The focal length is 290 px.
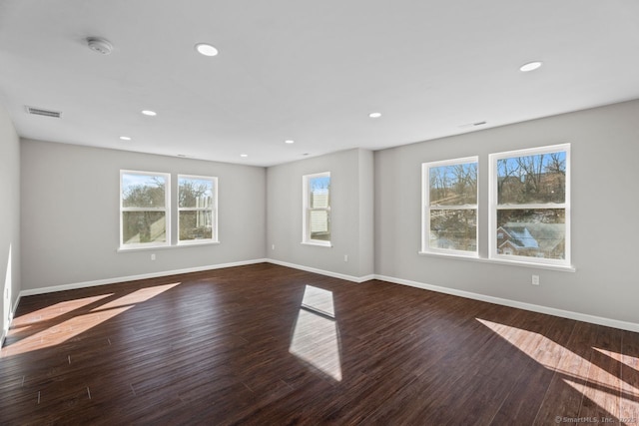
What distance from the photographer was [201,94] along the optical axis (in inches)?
116

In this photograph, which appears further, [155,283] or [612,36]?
[155,283]

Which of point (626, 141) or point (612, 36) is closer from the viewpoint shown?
point (612, 36)

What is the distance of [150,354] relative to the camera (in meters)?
2.69

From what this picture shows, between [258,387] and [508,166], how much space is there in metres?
4.19

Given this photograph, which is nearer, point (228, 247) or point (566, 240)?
point (566, 240)

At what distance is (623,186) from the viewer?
10.6ft

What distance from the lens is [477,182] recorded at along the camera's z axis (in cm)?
440

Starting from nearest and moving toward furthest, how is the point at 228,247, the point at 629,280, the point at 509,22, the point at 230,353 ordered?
the point at 509,22, the point at 230,353, the point at 629,280, the point at 228,247

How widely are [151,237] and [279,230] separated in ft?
9.13

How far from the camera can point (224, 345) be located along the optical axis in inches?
113

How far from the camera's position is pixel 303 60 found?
2307 millimetres

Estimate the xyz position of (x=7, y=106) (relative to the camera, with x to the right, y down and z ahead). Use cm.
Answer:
(-344, -118, 321)

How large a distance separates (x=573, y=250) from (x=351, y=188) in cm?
332

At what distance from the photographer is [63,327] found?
3.32m

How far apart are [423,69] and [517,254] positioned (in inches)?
120

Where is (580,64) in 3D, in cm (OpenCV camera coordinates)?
(214, -122, 238)

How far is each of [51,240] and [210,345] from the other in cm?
398

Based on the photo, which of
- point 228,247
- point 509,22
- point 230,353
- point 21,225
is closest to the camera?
point 509,22

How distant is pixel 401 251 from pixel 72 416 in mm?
4617

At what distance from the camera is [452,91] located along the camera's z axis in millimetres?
2900

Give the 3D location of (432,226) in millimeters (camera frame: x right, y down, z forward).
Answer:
(1941, 239, 4992)

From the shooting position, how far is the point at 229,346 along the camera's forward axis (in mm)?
2844
